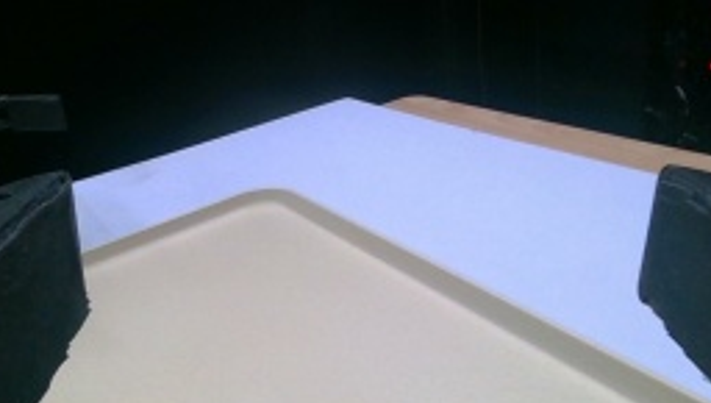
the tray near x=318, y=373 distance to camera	283 mm
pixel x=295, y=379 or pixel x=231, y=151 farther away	Pixel x=231, y=151
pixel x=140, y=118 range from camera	1079 mm
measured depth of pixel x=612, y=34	1473 mm
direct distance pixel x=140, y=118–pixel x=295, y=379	910 mm
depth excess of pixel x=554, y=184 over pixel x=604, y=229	62 mm
